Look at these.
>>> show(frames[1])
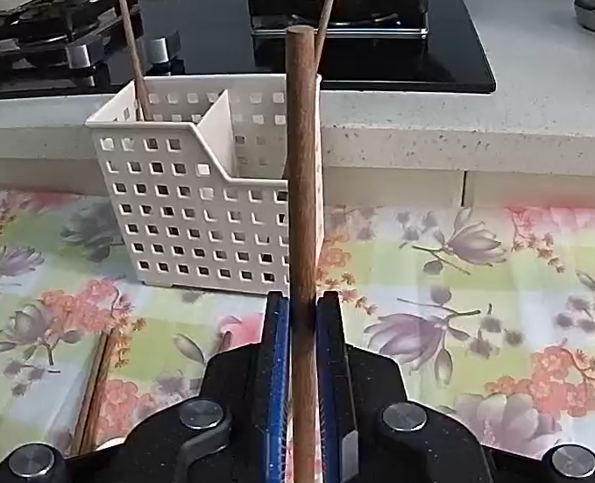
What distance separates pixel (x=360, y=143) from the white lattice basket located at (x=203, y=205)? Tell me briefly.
Around 14.0 cm.
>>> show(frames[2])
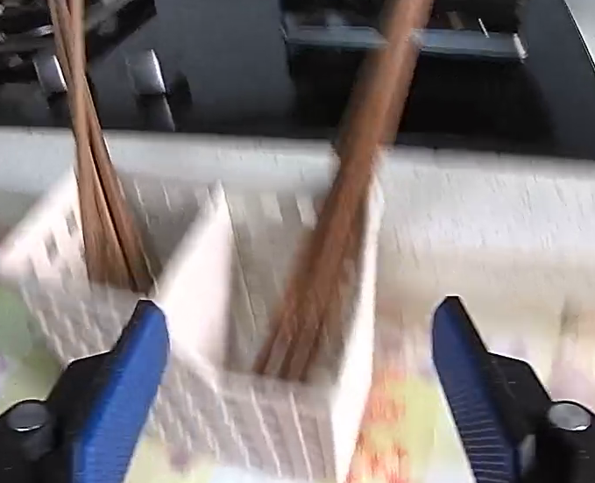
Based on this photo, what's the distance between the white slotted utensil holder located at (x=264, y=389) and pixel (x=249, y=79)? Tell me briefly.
~28.1 cm
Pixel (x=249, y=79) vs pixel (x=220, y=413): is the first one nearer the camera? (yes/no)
no
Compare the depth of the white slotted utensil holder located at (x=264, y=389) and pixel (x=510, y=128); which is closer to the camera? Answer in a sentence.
The white slotted utensil holder located at (x=264, y=389) is nearer.
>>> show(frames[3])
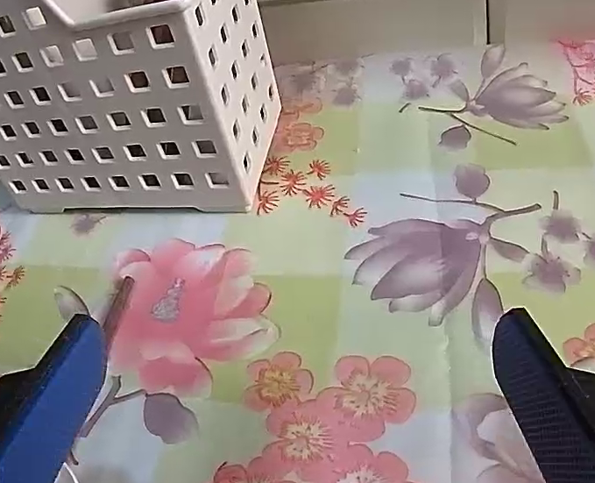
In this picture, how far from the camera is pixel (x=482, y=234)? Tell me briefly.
21.2 cm or so.
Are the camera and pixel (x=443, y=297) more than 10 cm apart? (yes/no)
yes
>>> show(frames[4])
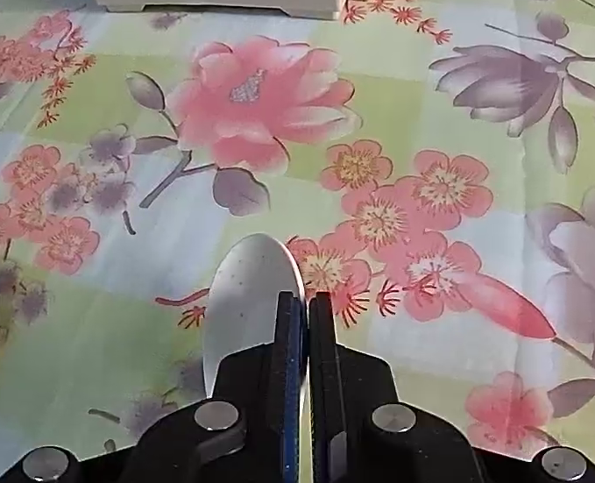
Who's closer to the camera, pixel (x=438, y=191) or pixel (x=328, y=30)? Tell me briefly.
Pixel (x=438, y=191).
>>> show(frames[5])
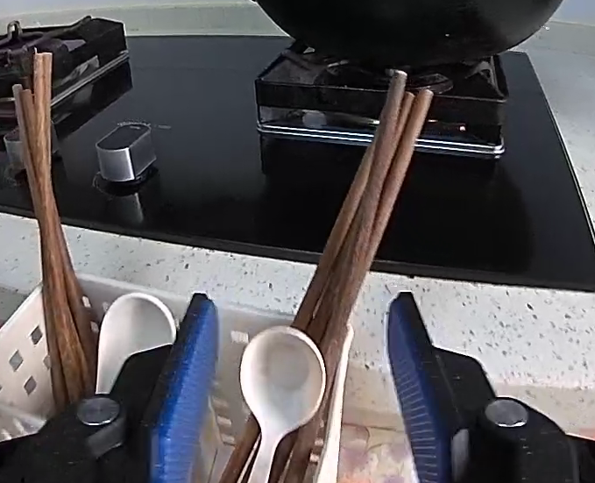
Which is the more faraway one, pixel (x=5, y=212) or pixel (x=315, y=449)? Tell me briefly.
Pixel (x=5, y=212).
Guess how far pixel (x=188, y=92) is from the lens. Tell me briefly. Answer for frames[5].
Somewhere near 55.4 cm.
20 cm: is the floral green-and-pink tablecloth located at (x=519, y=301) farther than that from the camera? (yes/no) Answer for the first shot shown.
yes
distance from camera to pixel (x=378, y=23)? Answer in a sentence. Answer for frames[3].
I'd say 28.0 cm.
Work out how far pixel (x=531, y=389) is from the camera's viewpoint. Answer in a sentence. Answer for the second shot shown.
It's about 9.0 cm away.
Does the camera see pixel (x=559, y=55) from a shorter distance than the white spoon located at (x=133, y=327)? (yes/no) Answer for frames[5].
no
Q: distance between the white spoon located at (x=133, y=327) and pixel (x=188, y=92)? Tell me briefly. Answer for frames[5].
Around 38.3 cm.
